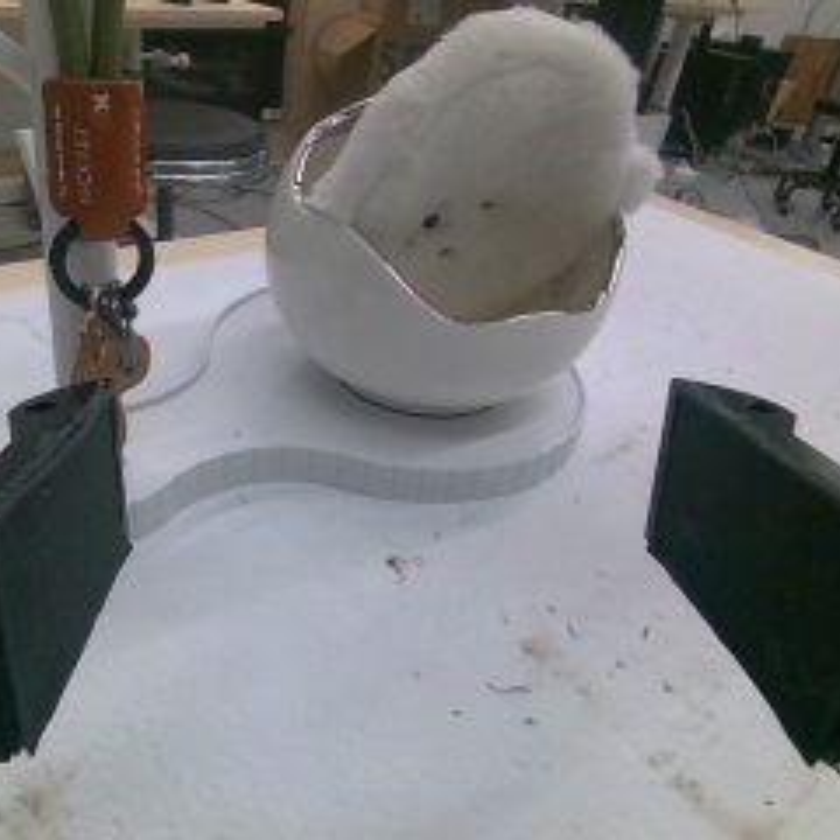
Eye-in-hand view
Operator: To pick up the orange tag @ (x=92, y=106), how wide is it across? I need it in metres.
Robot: That'd be about 0.023m.
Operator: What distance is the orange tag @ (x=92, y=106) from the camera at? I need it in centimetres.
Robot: Close to 18.1cm.
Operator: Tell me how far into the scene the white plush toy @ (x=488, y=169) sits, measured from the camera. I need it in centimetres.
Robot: Roughly 25.6cm from the viewpoint.
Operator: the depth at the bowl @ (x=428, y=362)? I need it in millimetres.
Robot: That's 263mm.
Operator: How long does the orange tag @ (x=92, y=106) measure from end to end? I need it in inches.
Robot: Best guess, 1.5in.
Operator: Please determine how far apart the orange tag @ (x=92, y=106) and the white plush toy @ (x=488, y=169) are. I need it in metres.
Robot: Straight line: 0.134m.
